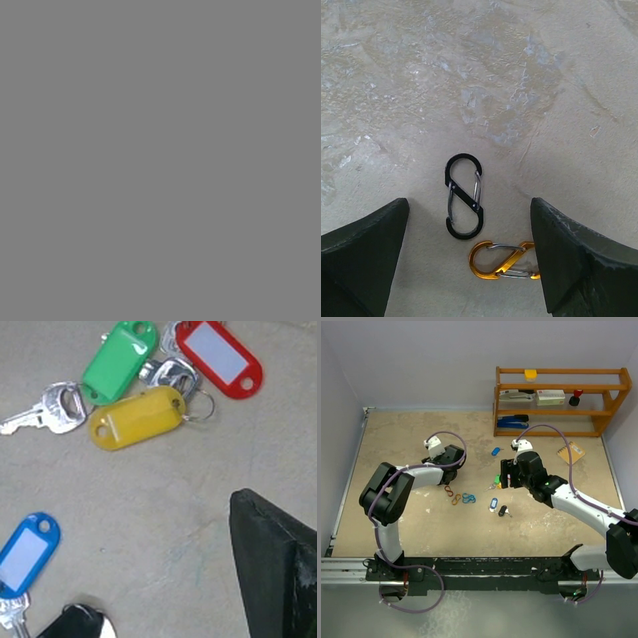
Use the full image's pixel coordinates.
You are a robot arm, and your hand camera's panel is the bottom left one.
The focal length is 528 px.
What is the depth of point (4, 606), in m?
0.27
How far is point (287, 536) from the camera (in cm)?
10.5
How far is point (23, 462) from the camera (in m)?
0.27
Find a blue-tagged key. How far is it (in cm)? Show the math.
Location: (23, 555)
Opposite edges: (6, 544), (42, 570)
Size in the image = sqrt((42 - 6)^2 + (570 - 544)^2) = 44 px
Physical size ≈ 2.3 cm
Distance = focal length * physical size / size in the image = 528 * 2.3 / 44 = 27.6 cm
